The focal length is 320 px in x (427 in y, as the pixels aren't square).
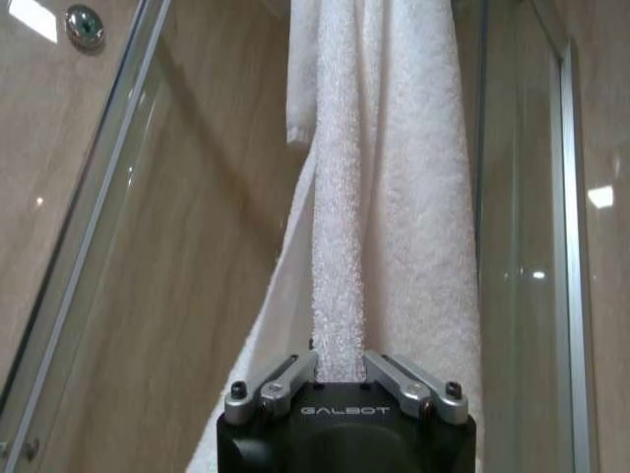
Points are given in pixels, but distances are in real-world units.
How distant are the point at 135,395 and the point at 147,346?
4.03 inches

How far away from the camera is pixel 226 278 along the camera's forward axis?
107.9cm

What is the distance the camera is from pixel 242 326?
3.454ft

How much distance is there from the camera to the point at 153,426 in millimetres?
890

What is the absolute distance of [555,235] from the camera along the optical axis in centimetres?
71.1

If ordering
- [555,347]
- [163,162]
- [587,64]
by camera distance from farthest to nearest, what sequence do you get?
1. [163,162]
2. [587,64]
3. [555,347]

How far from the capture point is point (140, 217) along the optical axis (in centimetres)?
95.6

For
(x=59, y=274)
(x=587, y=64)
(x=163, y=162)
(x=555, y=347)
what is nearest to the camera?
(x=59, y=274)

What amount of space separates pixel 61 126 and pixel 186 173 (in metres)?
0.33

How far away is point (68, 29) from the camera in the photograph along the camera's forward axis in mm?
912

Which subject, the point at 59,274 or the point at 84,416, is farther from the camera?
the point at 84,416

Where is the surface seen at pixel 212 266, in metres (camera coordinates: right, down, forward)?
(-0.354, 0.064, 1.065)

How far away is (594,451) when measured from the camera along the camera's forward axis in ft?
1.91

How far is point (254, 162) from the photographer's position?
47.26 inches

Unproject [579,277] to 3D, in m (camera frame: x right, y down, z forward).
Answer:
(0.553, 0.058, 0.675)

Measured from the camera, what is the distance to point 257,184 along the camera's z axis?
1.19m

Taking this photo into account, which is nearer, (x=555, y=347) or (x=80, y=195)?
(x=80, y=195)

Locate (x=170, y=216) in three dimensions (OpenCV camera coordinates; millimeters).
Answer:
(-467, -58, 1009)

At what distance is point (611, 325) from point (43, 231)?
1315mm

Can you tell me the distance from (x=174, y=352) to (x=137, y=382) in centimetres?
11.2

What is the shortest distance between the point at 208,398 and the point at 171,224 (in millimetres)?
421

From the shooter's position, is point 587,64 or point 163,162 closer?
point 587,64

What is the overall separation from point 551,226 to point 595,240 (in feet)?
0.26
